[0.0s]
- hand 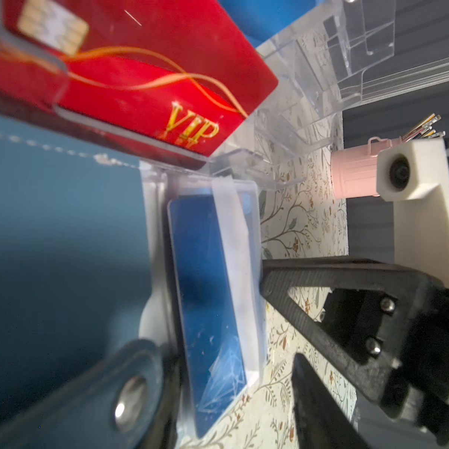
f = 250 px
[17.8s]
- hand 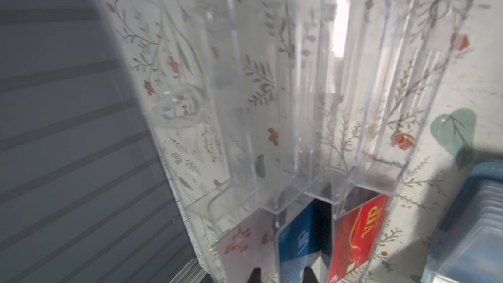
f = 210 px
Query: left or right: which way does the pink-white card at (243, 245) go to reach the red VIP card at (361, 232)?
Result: right
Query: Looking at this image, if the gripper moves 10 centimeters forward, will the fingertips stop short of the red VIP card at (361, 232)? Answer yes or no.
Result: No
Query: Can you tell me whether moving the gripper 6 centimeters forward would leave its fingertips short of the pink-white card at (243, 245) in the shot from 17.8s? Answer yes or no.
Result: No
